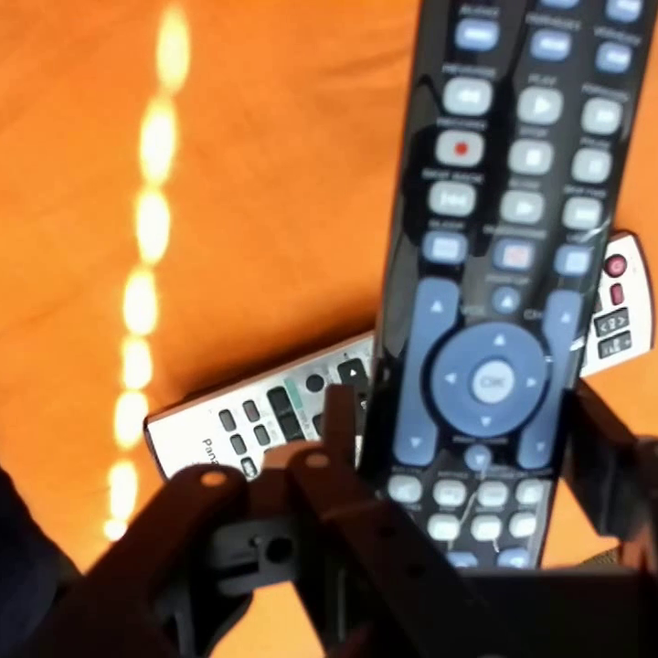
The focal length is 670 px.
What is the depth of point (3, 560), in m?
0.431
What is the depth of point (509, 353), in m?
0.143
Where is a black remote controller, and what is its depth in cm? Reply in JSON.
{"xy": [527, 67], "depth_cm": 12.9}
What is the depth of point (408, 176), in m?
0.133
